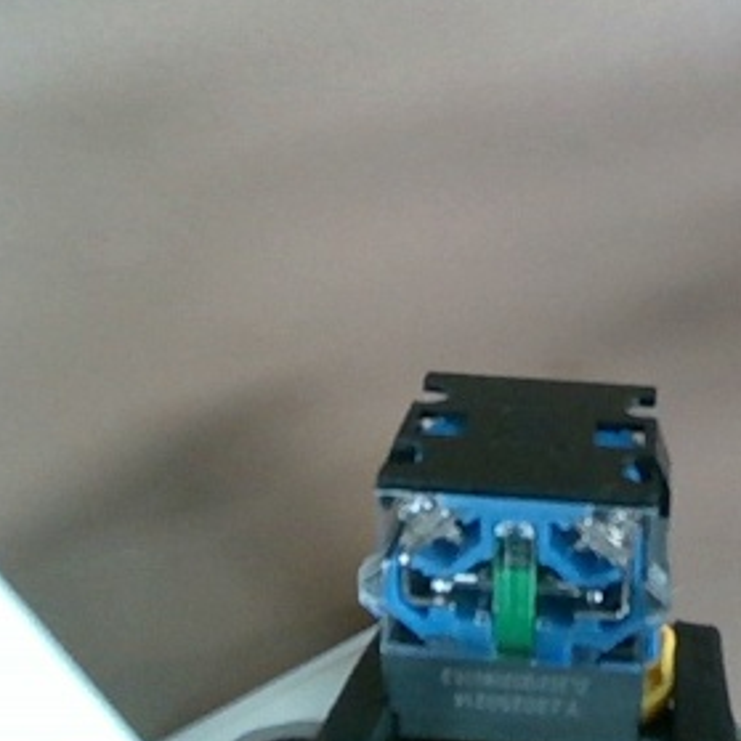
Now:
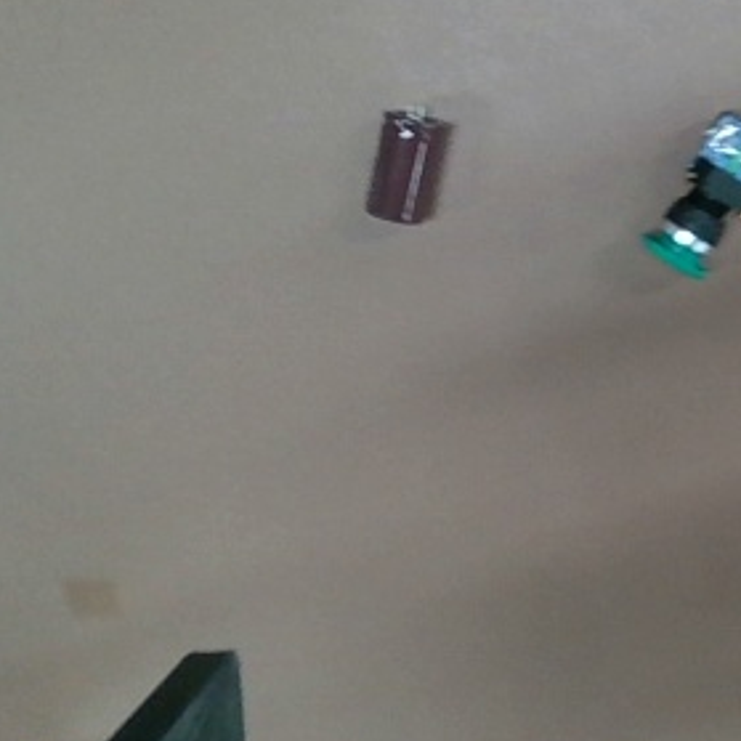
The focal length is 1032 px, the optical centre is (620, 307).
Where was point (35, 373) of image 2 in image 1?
[572, 73]
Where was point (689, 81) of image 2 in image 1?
out of view
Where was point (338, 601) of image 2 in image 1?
out of view
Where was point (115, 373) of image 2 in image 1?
[679, 80]
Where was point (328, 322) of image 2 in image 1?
out of view
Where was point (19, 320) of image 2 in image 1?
out of view
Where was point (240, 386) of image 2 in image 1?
out of view
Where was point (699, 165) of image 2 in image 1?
out of view
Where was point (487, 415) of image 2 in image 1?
out of view
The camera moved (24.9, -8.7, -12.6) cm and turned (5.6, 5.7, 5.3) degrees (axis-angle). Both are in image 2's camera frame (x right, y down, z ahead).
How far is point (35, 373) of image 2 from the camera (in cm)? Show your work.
In image 1: (572, 73)
Lens distortion: small
Corrected for the turn = (572, 73) rotated by (-5.6, -5.7, -5.3) degrees = (453, 185)
Disparity in x = 453 - 35 = 418 px
Pixels from centre = 453 - 620 = -167 px
Depth = (focal length * move right - pixels from centre * move ahead) / disparity = (1032 * 24.9 - (-167) * (-12.6)) / 418 = (25696.8 - 2104.2) / 418 = 23592.6 / 418 = 56.4 cm
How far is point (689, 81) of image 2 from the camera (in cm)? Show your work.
In image 1: out of view, so can't triangulate
Depth by eye ~ 50.6 cm
